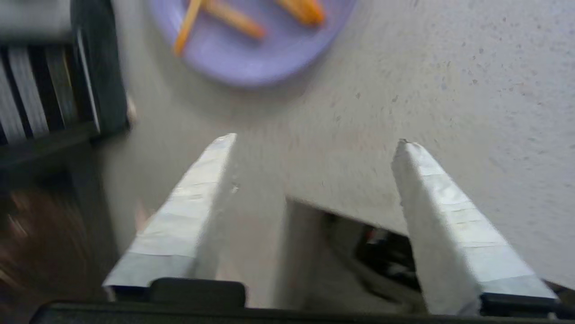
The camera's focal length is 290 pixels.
[request] What is the true 3D distance from the spot at (x=542, y=93) to the spot at (x=225, y=117)? I need it in centimetres. Reply in plain English.
[reply] That's roughly 26.4 cm.
[request] Compute the depth of the spot at (x=397, y=60) in camera coordinates. I need it in centimetres. Reply in plain English.
[reply] The spot at (x=397, y=60) sits about 23.0 cm away.
[request] Order the spot at (x=264, y=52) and the spot at (x=139, y=61) by distance to the camera: which is closest? Reply in plain English.
[reply] The spot at (x=264, y=52) sits closer.
[request] Estimate the camera's range to the spot at (x=174, y=155). I need it in centimetres. Reply in plain English.
[reply] 33.9 cm.
[request] How far from the camera would you say the spot at (x=542, y=93) is? I need it in centimetres. Reply in plain English.
[reply] 20.7 cm from the camera.
